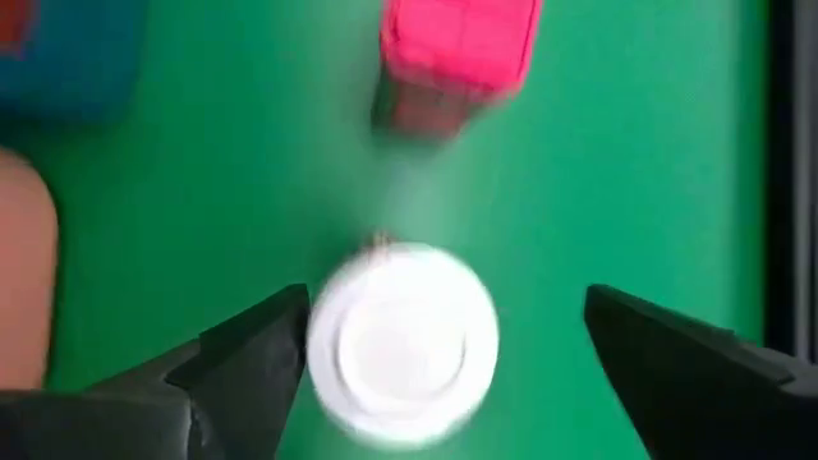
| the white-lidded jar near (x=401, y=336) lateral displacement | left by 1.3 cm |
